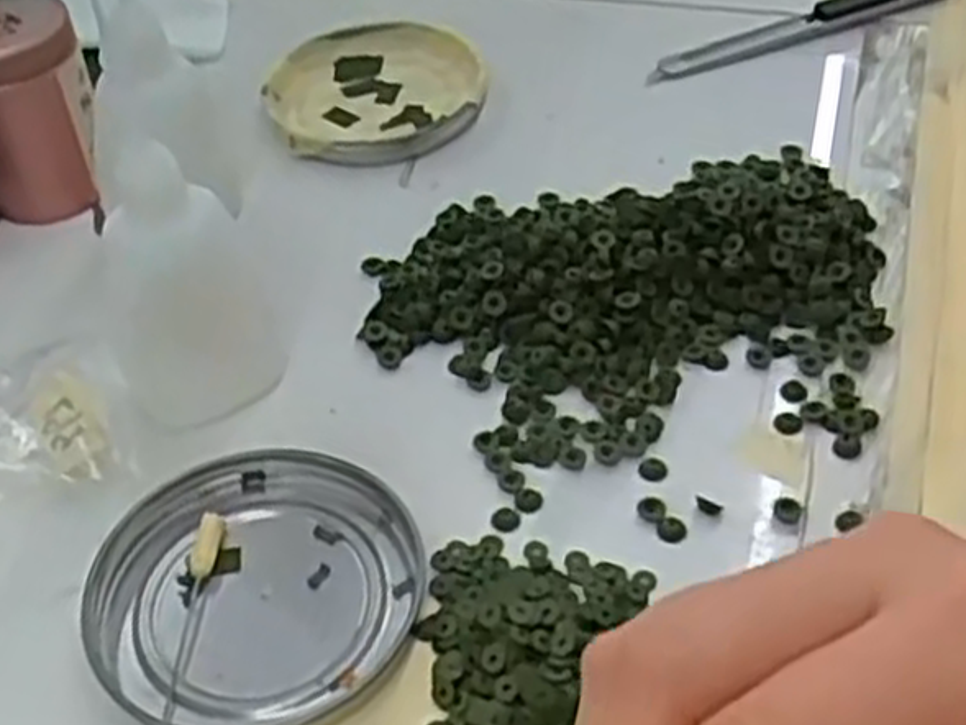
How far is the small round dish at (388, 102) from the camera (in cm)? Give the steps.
Opposite edges: (265, 110), (486, 73)
True size ≈ 8.3 cm
Size in pixels = √((486 - 265)² + (110 - 73)²) = 224 px
Focal length ≈ 1250 px
Depth = focal length × true size / size in pixels = 1250 × 8.3 / 224 = 46.3 cm
